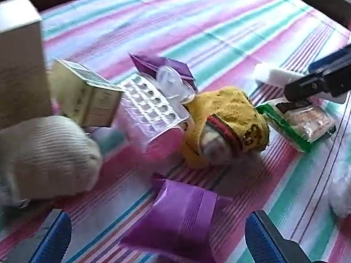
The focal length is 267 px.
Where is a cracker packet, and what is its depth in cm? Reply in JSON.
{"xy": [302, 119], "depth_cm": 19.5}
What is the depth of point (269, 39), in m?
0.350
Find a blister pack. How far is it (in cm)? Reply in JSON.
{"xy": [150, 106], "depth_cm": 18.8}
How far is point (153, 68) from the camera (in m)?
0.210
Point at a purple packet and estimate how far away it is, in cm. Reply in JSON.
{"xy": [176, 223], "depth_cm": 14.2}
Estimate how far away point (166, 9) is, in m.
0.364
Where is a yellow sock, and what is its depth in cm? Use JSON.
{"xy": [228, 123], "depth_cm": 18.1}
